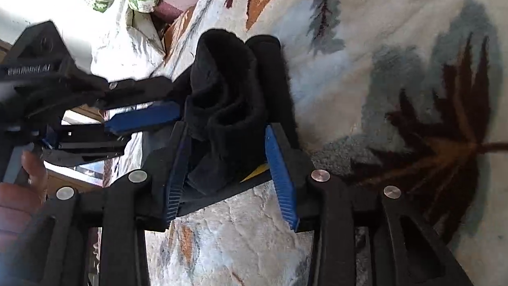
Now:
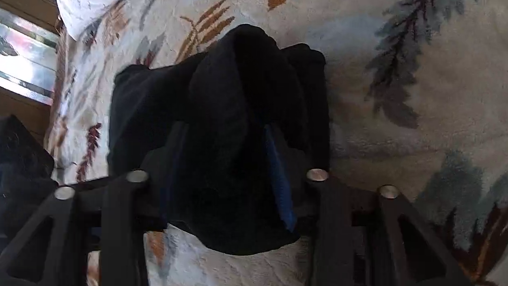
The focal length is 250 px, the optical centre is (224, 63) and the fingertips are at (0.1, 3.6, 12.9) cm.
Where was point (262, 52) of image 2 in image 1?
[230, 45]
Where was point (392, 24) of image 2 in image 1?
out of view
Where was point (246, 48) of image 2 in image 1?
[219, 47]
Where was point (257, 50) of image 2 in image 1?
[226, 46]
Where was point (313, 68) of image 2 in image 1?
[263, 45]
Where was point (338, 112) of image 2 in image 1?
[293, 71]
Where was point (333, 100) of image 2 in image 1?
[289, 66]
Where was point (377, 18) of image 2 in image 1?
out of view
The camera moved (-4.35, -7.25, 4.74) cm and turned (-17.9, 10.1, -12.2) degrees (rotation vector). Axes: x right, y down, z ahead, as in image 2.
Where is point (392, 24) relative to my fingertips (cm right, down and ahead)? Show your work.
In image 1: out of view, so can't triangulate
Depth: about 12.6 cm
Right of the camera: about 10.2 cm
Down from the camera: about -2.4 cm
From the fingertips = (right, down, depth) - fingertips = (10.2, -2.4, 12.6) - (0.1, 3.6, 12.9) = (10.1, -6.0, -0.3) cm
Between the fingers? no
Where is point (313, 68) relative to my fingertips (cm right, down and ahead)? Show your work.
In image 1: (263, 45)
Lens distortion: small
With the camera's turn undone = (263, 45) rotated by (17.9, -10.1, 12.2) degrees = (232, -32)
Shift in y = -32 - 68 = -100 px
Pixels from centre = -32 - 63 = -95 px
Depth = (focal length * move down - pixels from centre * move ahead) / shift = (250 * (-7.25) - (-95) * 4.74) / (-100) = (-1812.5 - (-450.3)) / (-100) = -1362.2 / (-100) = 13.6 cm
Right of the camera: about 5.0 cm
Down from the camera: about 0.2 cm
From the fingertips = (right, down, depth) - fingertips = (5.0, 0.2, 13.6) - (0.1, 3.6, 12.9) = (4.9, -3.4, 0.7) cm
Between the fingers? no
